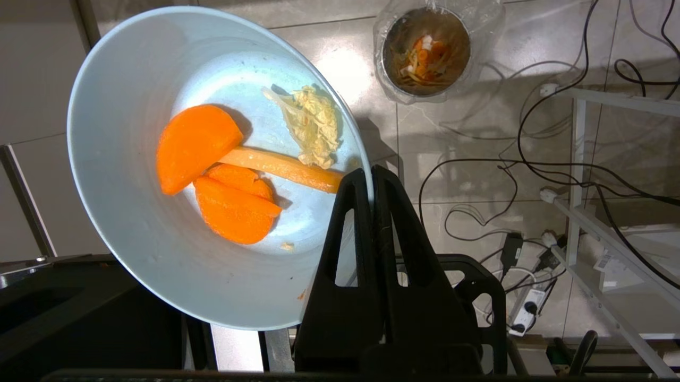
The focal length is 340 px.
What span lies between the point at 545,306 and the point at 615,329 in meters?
0.285

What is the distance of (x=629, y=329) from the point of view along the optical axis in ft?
2.604

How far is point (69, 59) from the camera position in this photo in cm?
102.3

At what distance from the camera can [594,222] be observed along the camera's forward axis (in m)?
0.889

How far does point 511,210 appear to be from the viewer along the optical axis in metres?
1.186

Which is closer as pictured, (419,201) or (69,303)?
(69,303)

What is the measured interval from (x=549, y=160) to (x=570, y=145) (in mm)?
73

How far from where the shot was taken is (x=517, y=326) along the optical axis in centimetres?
131.8

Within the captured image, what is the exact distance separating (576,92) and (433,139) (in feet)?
1.318

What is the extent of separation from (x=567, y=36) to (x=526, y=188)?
1.537 ft

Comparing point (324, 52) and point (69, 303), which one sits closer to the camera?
point (69, 303)

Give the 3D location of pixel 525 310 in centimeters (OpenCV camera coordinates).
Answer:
(69.6, 44.9, 129.0)

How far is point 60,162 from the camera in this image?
984 mm

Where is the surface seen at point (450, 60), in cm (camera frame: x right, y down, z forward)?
(28.5, -34.7, 89.5)

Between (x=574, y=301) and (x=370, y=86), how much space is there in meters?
1.109

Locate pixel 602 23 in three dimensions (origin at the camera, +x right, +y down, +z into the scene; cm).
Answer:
(72.9, -47.2, 94.6)

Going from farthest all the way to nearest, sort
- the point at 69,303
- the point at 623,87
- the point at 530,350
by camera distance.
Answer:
the point at 530,350, the point at 623,87, the point at 69,303

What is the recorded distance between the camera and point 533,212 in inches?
46.40

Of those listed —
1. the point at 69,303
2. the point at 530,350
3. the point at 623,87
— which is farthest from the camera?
the point at 530,350

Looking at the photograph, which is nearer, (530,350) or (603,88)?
(603,88)

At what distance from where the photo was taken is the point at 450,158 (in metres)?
1.138

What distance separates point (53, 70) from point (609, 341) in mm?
2126

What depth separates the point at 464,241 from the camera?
49.12 inches
